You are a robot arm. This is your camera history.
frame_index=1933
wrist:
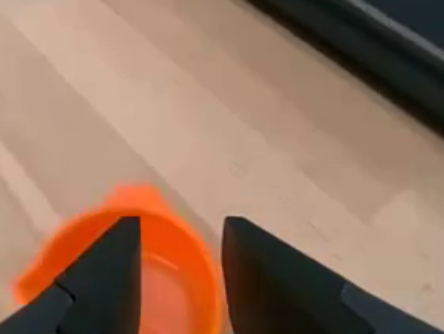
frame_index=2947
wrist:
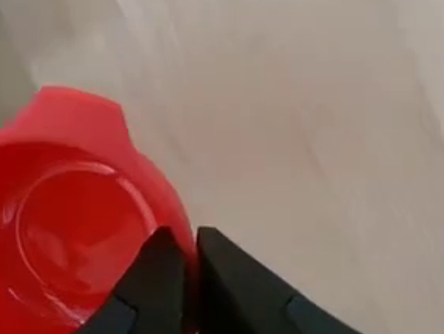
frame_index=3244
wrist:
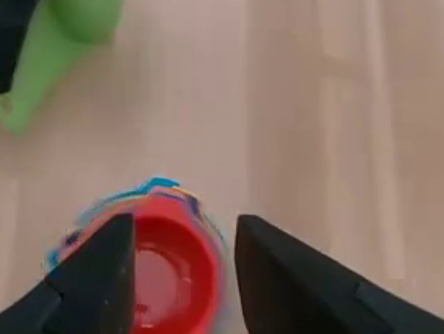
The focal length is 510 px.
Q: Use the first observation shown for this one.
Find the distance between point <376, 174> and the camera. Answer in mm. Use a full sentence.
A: Point <376, 174> appears at a camera distance of 227 mm.
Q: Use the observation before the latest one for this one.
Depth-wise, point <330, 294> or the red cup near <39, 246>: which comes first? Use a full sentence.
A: In the comparison between point <330, 294> and the red cup near <39, 246>, the closer to the camera is the red cup near <39, 246>.
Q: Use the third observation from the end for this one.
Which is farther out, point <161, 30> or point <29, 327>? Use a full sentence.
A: For point <161, 30> versus point <29, 327>, the deeper object is point <161, 30>.
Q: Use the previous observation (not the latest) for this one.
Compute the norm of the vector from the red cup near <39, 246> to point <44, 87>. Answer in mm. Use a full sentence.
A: A string stretched from the red cup near <39, 246> to point <44, 87> would measure 96 mm.
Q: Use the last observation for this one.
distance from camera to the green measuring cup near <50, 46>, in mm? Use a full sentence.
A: The range from the camera to the green measuring cup near <50, 46> is 307 mm.
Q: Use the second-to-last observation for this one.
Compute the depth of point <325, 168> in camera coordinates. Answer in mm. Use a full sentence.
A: As far as I can tell, point <325, 168> is 203 mm from the camera.
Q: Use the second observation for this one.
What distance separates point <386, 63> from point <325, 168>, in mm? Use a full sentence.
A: distance from point <386, 63> to point <325, 168> is roughly 44 mm
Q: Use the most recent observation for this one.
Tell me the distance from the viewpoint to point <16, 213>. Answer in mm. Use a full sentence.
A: From where the picture was taken, point <16, 213> is about 283 mm away.
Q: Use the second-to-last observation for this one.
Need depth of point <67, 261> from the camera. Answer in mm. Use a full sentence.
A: Point <67, 261> lies at roughly 122 mm from the camera.
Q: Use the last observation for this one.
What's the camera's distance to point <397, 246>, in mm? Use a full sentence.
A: The z-distance from the camera to point <397, 246> is 322 mm.
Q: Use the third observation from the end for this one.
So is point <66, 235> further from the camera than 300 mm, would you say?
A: Nope
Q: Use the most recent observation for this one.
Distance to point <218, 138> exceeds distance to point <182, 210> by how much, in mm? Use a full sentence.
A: Subtracting the depth of point <182, 210> from that of point <218, 138> gives 93 mm.
